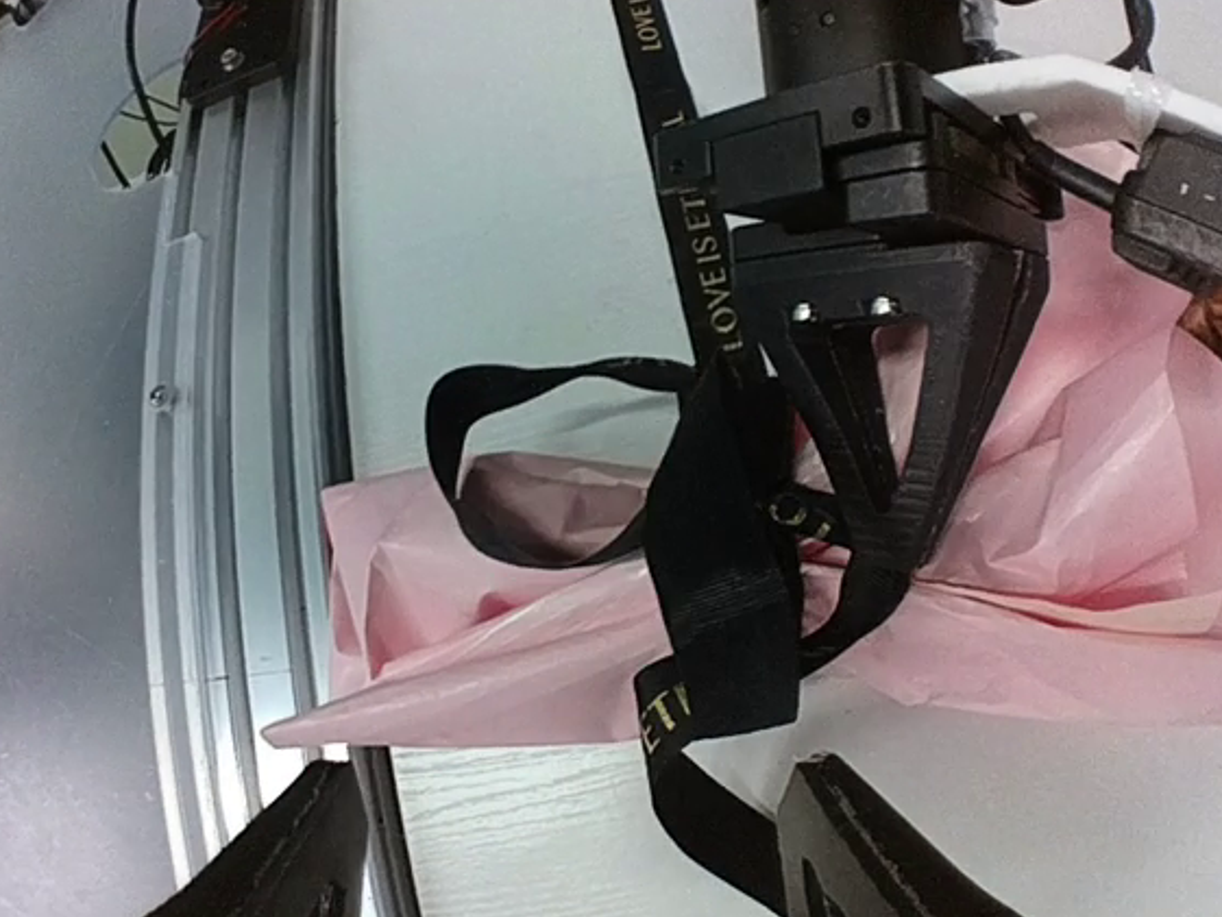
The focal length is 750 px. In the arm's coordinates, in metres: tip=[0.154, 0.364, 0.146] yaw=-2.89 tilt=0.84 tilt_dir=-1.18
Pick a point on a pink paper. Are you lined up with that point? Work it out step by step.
Pink paper: pixel (1105, 571)
Going straight down, the gripper lands at: (635, 751)
Gap right in the image ≈ 0.123 m
Gap up in the image ≈ 0.033 m
Image right, in the arm's axes = (cos(yaw), sin(yaw)) = (cos(-2.89), sin(-2.89)) = (-0.969, -0.249)
Image up, in the arm's axes = (-sin(yaw), cos(yaw)) = (0.249, -0.969)
Move = gap right × image right + gap up × image up = 0.123 × (-0.969, -0.249) + 0.033 × (0.249, -0.969) = (-0.111, -0.063) m
New position = tip + move = (0.154, 0.364) + (-0.111, -0.063) = (0.043, 0.301) m
Length of the move = √((-0.111)² + (-0.063)²) = 0.128 m
Lined up (within 0.02 m)? 0.128 ≥ 0.02, so no
